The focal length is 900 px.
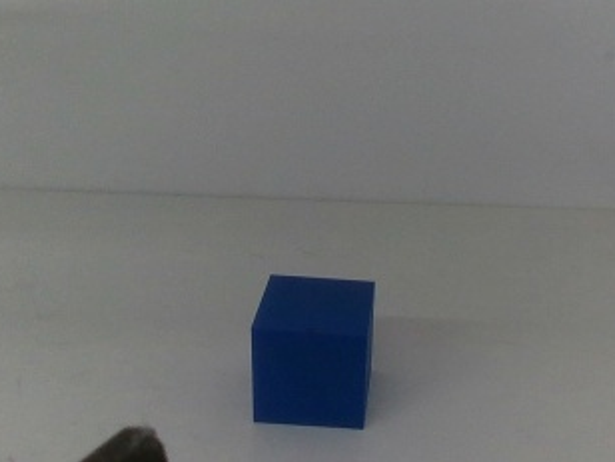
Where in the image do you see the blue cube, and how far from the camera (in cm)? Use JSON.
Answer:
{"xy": [312, 353], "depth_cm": 39.7}

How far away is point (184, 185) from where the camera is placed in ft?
2.198

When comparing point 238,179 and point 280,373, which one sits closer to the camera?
point 280,373

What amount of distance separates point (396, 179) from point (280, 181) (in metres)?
0.085

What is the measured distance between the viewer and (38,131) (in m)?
0.659

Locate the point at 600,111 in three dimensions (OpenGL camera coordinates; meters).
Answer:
(0.208, 0.086, -0.630)

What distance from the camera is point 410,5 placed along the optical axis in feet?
1.992

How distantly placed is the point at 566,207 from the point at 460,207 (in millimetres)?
82

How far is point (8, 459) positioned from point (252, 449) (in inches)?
3.92

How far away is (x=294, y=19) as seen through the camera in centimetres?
61.6

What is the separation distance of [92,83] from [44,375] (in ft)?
0.853

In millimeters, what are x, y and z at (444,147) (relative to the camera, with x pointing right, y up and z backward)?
(99, 61, -648)

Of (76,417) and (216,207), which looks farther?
(216,207)

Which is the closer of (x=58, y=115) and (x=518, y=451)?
(x=518, y=451)

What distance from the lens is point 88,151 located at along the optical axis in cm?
66.3

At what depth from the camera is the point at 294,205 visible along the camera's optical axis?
653 mm

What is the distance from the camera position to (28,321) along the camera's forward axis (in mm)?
493

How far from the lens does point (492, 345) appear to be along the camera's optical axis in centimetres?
48.5
